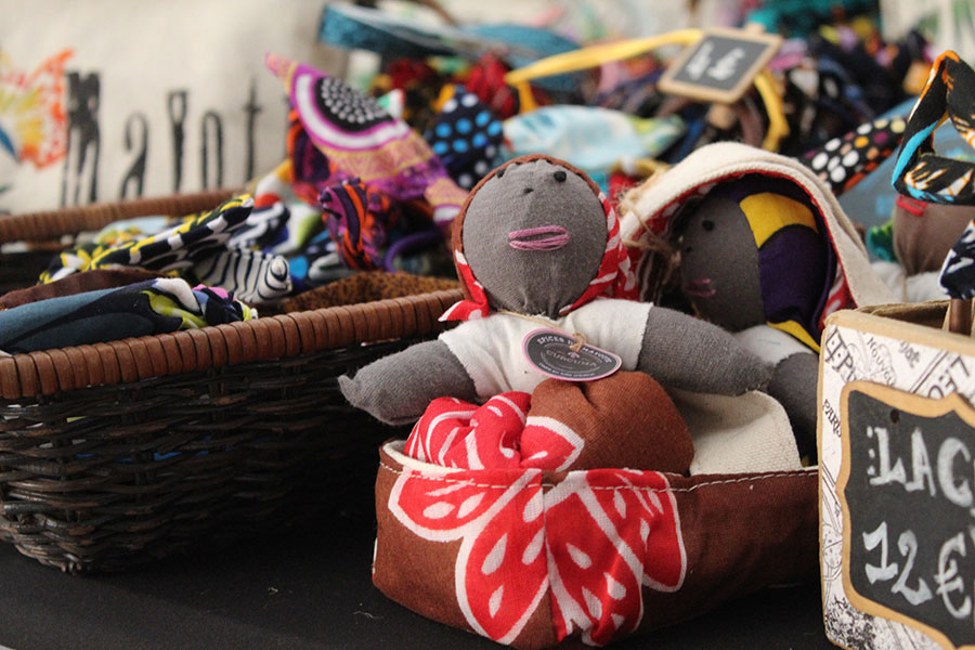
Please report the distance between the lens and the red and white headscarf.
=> 22.7 in.
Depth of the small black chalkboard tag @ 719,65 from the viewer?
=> Roughly 32.7 in.
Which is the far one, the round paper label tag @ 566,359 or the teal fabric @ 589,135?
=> Farther: the teal fabric
